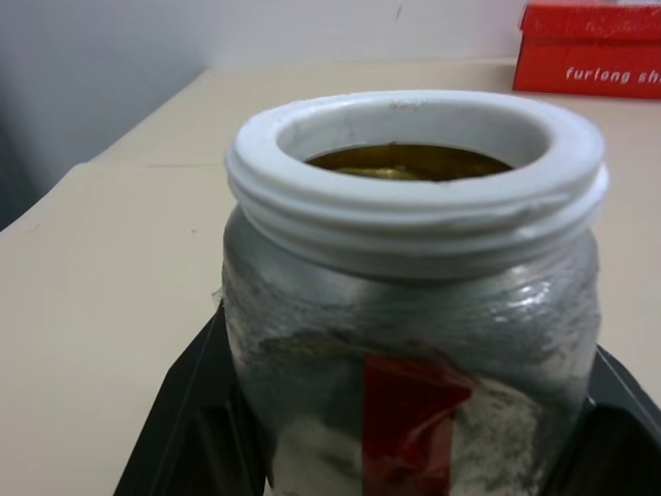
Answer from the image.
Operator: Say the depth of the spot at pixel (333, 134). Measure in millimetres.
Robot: 68 mm
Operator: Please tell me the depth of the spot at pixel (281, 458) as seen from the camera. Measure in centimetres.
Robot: 6.2 cm
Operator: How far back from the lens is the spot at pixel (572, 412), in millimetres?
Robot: 60 mm
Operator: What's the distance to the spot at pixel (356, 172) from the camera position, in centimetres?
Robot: 7.1 cm
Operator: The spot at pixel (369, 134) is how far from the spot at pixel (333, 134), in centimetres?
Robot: 0.6 cm
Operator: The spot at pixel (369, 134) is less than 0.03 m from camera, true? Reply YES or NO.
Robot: NO
